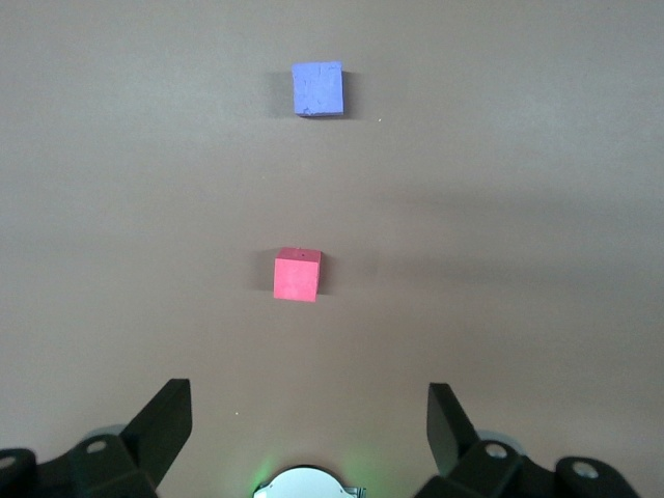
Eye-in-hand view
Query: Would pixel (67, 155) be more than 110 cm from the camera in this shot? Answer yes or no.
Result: no
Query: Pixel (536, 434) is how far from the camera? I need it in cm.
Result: 68.8 cm
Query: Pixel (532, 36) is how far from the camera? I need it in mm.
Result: 527 mm
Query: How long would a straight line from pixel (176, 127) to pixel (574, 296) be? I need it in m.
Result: 0.647 m
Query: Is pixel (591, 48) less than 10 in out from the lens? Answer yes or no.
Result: no
